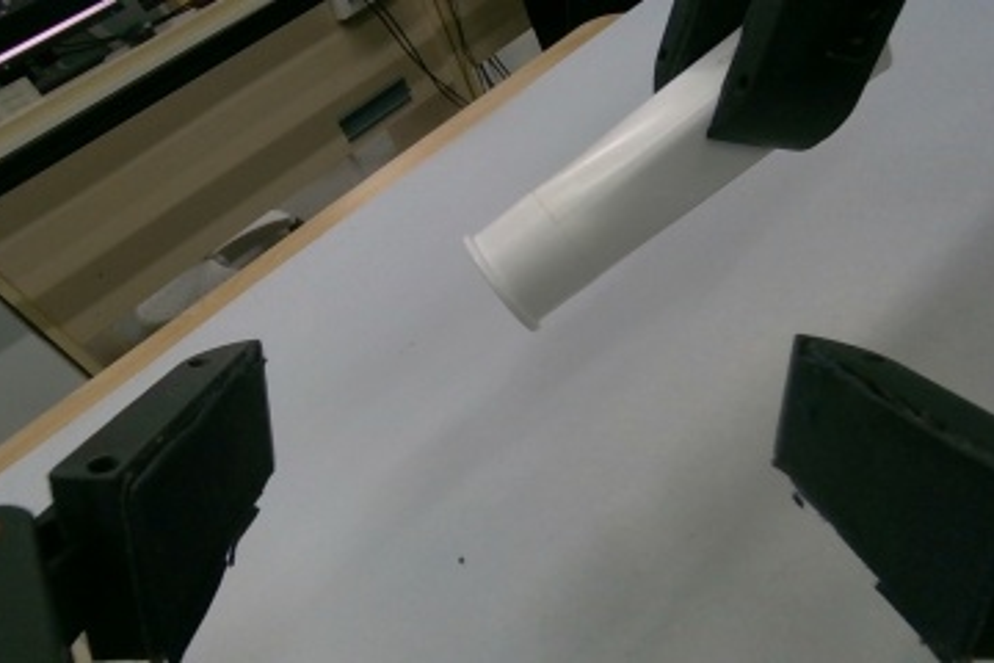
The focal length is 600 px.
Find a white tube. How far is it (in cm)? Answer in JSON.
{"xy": [655, 169], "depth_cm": 12.0}
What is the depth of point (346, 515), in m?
0.227
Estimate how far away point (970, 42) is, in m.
0.286
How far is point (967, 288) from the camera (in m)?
0.190
